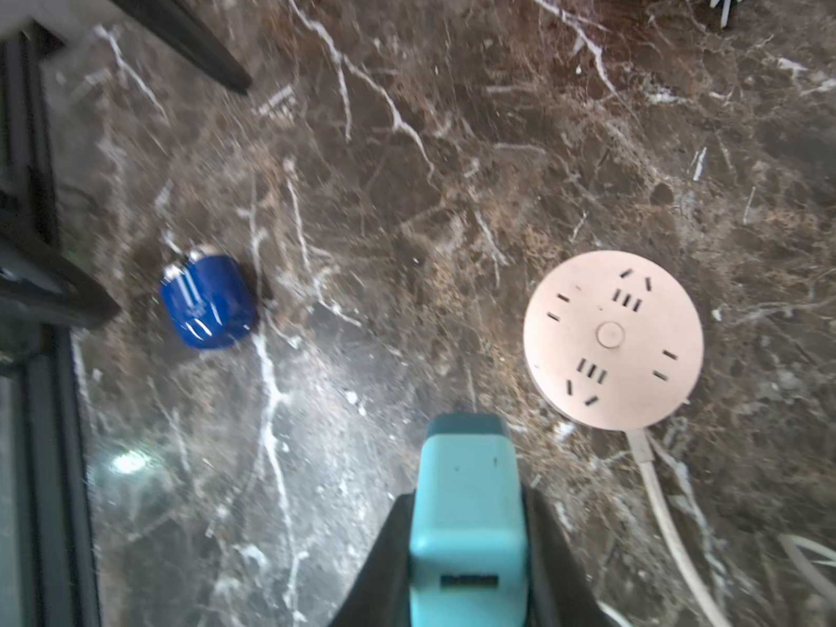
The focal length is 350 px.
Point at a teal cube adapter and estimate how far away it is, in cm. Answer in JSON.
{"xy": [467, 554], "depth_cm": 7.0}
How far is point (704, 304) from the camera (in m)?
0.230
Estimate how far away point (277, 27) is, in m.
0.354
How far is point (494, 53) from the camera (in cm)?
30.3
